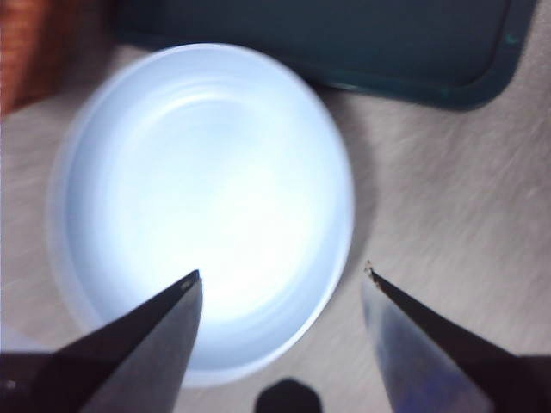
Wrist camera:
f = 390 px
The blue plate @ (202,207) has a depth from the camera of 25.7 cm.
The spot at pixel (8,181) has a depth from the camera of 30.7 cm.
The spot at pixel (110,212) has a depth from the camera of 27.8 cm.
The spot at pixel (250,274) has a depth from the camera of 24.6 cm.
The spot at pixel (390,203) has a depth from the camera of 22.4 cm.
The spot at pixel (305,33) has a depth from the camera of 23.8 cm.
